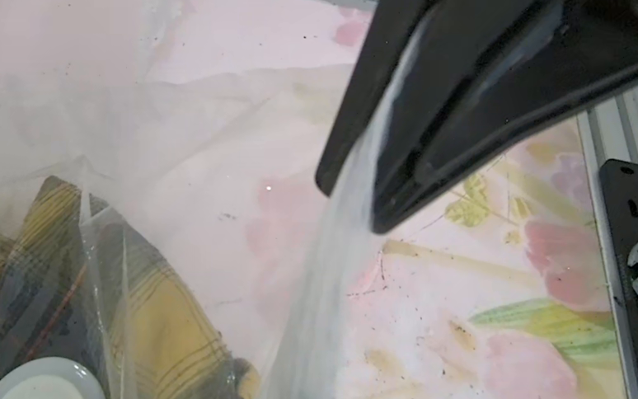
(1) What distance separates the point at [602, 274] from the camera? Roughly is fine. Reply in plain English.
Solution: The distance from the camera to the point at [602, 274] is 17 in.
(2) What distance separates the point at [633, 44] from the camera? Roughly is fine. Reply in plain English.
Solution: The distance from the camera to the point at [633, 44] is 4 in.
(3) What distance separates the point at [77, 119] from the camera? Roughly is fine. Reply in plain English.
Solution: The distance from the camera to the point at [77, 119] is 16 in.
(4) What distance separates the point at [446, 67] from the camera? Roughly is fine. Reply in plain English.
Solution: The distance from the camera to the point at [446, 67] is 3 in.
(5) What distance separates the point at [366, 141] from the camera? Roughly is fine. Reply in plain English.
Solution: The distance from the camera to the point at [366, 141] is 4 in.
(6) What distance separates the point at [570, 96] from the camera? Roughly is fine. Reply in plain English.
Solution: The distance from the camera to the point at [570, 96] is 4 in.
